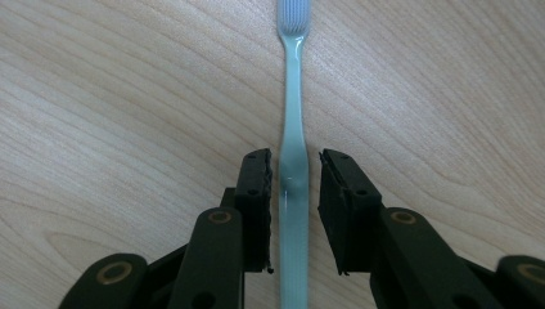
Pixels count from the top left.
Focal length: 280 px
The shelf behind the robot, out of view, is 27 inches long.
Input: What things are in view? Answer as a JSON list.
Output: ["toothbrush", "black gripper jaws", "wood-grain surface"]
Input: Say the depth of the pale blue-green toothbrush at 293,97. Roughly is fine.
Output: 112 mm
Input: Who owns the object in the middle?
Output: I can't tell from the photo who owns it.
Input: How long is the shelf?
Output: The shelf is 27 inches long.
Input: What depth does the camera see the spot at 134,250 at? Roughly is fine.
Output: 129 mm
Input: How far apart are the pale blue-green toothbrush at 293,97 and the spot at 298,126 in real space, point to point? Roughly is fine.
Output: 12 mm
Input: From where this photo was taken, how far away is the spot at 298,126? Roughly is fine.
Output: 114 mm
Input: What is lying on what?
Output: A pale blue-green toothbrush is lying on a light wood-grain surface.
